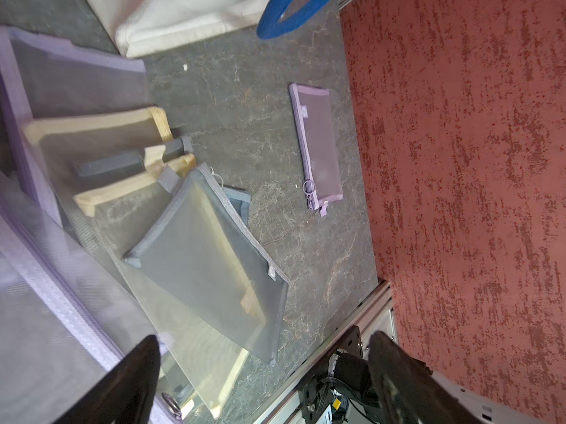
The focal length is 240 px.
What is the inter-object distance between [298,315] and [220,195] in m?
0.24

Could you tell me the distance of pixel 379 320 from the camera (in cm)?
61.9

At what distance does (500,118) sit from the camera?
0.50 m

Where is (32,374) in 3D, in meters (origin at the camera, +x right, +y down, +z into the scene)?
(-0.176, 0.107, 0.154)

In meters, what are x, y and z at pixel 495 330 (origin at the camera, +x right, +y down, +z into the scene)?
(0.458, 0.242, 0.555)

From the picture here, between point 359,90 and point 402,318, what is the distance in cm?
59.4

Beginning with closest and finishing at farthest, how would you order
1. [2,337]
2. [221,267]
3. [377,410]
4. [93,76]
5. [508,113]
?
1. [2,337]
2. [93,76]
3. [221,267]
4. [377,410]
5. [508,113]

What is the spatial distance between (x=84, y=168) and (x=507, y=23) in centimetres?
70.7

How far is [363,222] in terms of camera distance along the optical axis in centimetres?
60.3

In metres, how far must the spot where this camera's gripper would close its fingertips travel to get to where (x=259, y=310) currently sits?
0.25

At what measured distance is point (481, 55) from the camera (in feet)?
1.64

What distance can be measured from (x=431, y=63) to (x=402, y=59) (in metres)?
0.07

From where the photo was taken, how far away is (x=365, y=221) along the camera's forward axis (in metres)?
0.61

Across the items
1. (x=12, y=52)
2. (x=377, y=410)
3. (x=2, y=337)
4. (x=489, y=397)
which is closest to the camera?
(x=2, y=337)

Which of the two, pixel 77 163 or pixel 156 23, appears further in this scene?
pixel 156 23

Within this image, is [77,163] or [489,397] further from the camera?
[489,397]

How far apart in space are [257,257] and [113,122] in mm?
224

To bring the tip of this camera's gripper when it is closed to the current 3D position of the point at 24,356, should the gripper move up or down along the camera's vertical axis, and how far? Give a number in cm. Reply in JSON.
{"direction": "down", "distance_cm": 4.3}

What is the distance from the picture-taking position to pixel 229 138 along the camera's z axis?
320 mm

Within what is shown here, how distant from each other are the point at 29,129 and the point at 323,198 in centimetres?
41.0

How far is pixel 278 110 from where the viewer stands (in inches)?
15.77

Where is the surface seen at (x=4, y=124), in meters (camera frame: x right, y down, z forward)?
(-0.213, -0.063, 0.165)

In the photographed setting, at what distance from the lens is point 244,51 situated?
13.87 inches

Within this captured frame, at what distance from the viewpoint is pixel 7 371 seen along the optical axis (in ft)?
0.47

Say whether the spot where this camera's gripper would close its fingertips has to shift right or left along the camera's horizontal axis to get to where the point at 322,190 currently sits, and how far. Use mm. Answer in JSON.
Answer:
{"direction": "right", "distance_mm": 80}

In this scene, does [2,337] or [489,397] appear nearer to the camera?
[2,337]

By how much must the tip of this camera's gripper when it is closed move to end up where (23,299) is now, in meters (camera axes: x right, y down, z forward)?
(-0.160, 0.003, 0.046)
